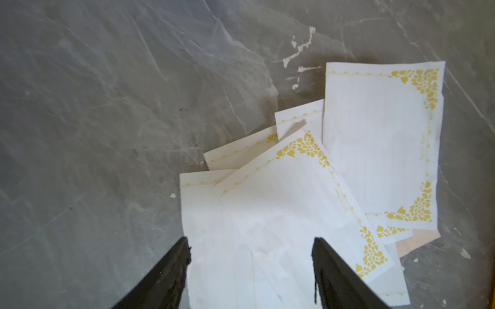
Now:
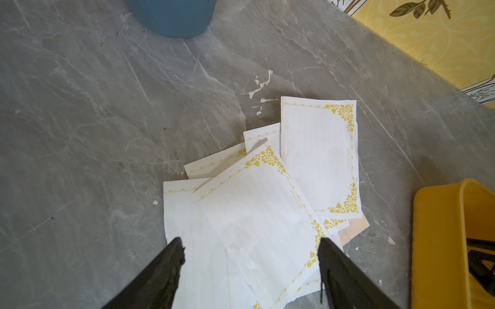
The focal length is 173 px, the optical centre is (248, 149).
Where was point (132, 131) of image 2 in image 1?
[145, 113]
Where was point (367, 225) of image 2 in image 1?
[438, 235]
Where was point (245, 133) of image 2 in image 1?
[277, 114]
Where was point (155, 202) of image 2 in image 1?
[173, 195]
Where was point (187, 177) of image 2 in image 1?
[207, 167]
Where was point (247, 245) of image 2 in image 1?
[276, 249]
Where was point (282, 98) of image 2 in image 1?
[328, 65]
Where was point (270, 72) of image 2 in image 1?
[312, 29]
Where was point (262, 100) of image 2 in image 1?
[300, 68]
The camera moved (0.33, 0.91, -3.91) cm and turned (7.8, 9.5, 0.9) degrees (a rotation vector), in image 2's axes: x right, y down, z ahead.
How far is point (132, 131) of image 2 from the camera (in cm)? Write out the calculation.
In image 1: (145, 113)
Lens distortion: small
Corrected for the turn = (145, 113) rotated by (-7.8, -9.5, -0.9) degrees = (104, 136)
Shift in x = 104 − 132 = -28 px
Pixels from centre = 104 − 248 = -144 px
Depth = (focal length × move right − pixels from centre × move ahead) ÷ shift = (173 × 0.33 − (-144) × (-3.91)) ÷ (-28) = (57.09 − 563.04) ÷ (-28) = -505.95 ÷ (-28) = 18.1 cm
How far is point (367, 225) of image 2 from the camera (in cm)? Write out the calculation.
In image 1: (438, 235)
Lens distortion: small, but non-square pixels can throw off triangulation
Estimated depth ≈ 22.9 cm
